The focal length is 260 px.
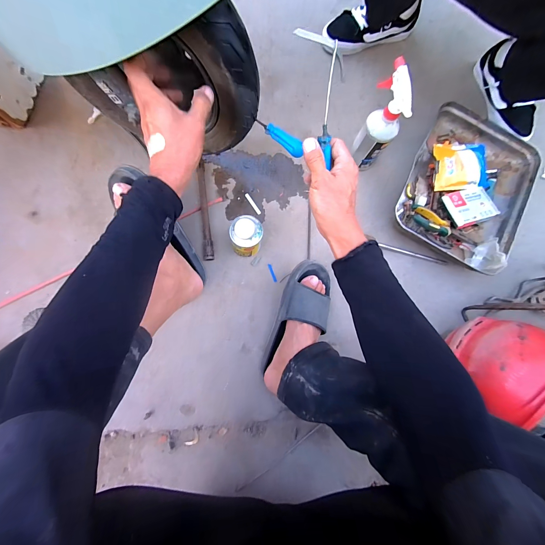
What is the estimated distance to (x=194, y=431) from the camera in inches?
20.81

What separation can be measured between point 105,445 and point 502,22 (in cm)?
124.0

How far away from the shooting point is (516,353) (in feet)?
1.388

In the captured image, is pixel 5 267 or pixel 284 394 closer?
pixel 284 394

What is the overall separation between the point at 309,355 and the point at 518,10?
2.731ft

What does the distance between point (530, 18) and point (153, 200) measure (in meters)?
0.816

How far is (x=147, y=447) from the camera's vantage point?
522 millimetres

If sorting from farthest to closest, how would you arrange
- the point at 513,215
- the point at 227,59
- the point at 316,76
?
the point at 316,76, the point at 513,215, the point at 227,59

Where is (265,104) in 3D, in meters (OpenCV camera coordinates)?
(-0.018, -0.424, 0.653)

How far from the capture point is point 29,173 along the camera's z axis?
56.6 cm

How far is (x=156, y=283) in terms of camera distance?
44.0 cm

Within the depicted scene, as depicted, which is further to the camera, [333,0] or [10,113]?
[333,0]

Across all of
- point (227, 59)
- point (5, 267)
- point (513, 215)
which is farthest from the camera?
point (513, 215)

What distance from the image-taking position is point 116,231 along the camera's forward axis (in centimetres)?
29.2

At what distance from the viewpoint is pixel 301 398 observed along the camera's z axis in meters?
0.445

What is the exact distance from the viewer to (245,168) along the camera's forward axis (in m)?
0.619

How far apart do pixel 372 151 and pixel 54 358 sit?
619mm

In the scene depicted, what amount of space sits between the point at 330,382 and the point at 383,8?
0.786 metres

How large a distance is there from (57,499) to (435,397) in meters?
0.328

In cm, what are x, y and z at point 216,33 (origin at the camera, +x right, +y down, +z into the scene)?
(-6.7, -28.3, 30.6)

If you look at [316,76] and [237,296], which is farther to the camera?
[316,76]

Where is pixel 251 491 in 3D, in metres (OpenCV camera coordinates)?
(-0.041, 0.435, 0.513)

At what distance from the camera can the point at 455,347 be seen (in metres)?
0.494
